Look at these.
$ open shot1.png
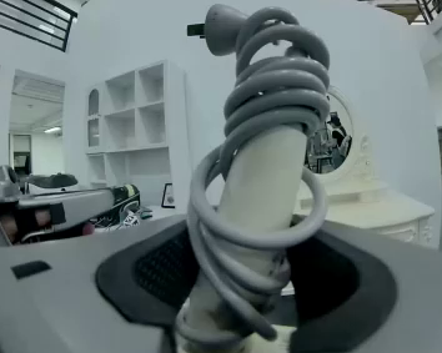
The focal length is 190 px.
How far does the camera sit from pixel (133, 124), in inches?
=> 64.2in.
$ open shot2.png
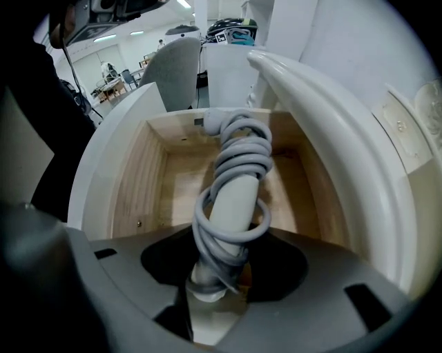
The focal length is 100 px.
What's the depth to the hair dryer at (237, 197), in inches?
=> 3.2in.
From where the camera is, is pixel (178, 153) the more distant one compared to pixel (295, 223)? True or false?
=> True.
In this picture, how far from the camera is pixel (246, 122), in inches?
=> 3.4in.
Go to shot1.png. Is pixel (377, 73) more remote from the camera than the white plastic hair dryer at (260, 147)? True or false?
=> True.
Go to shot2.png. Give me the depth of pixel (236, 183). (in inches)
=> 3.3in.
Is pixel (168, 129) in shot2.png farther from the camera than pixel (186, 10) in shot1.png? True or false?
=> False.
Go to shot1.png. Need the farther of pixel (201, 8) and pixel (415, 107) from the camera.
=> Pixel (201, 8).
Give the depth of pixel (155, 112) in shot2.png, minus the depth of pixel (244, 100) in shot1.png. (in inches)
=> 2.1in.
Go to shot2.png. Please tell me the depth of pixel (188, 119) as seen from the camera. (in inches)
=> 4.7in.
